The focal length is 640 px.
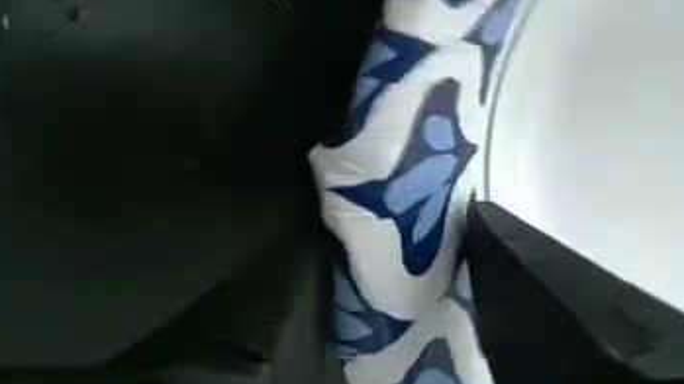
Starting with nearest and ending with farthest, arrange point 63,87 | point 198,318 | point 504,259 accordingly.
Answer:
point 198,318
point 504,259
point 63,87

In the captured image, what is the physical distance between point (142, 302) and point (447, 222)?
6.8 centimetres

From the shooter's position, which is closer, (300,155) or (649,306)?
(649,306)

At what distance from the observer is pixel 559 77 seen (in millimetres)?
105

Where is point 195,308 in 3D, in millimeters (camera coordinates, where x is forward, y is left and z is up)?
(71, 16, -12)

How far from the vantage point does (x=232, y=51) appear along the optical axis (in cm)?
11.7

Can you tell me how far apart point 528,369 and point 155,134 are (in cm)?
7.7

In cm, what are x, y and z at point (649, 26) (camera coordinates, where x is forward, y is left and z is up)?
(10.4, -5.2, 2.8)

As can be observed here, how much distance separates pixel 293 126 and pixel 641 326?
0.237 feet

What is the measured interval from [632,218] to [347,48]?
0.061 metres

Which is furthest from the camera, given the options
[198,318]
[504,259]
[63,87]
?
[63,87]

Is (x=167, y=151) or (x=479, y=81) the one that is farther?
(x=167, y=151)

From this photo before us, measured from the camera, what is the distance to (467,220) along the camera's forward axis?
0.106 meters

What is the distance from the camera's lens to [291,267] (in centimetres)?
8.1

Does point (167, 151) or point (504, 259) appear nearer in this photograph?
point (504, 259)

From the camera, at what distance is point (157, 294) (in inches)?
5.11

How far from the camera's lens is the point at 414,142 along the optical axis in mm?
87

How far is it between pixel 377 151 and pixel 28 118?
70 mm

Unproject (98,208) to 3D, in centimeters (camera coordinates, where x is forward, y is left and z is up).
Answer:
(12.4, 4.7, -0.3)

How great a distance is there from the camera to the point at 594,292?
7.4 centimetres

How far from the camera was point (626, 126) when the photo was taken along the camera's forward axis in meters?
0.110

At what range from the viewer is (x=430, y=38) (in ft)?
0.275
